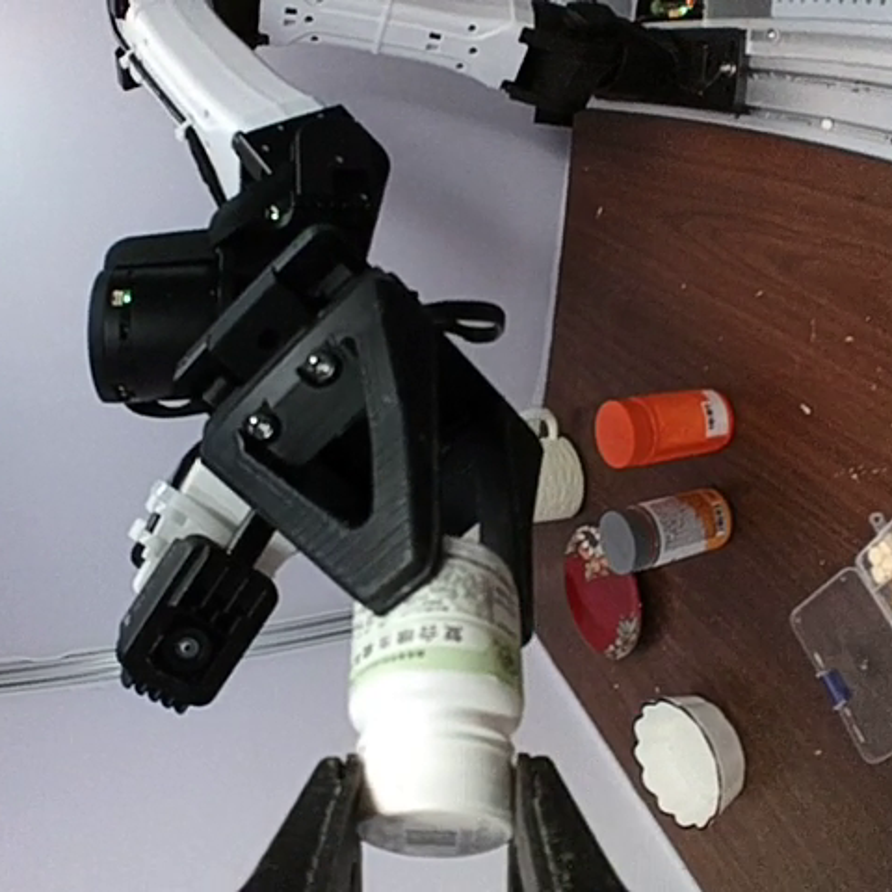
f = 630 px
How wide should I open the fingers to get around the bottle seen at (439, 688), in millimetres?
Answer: 28 millimetres
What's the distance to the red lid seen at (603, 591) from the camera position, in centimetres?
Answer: 68.9 centimetres
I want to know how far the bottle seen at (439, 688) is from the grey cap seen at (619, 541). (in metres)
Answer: 0.406 metres
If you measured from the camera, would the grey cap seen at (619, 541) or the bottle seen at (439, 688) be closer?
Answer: The bottle
